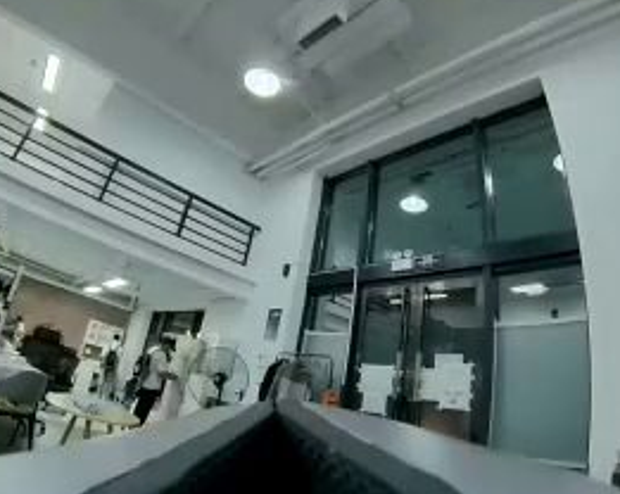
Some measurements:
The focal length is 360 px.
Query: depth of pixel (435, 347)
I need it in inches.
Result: 149.3 in
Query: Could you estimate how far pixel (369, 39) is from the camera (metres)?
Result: 4.016 m
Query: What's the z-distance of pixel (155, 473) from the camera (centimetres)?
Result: 6.4 cm
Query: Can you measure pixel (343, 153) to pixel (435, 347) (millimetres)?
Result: 3029 mm
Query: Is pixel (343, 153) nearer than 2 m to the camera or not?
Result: no
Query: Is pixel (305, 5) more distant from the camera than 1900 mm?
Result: yes
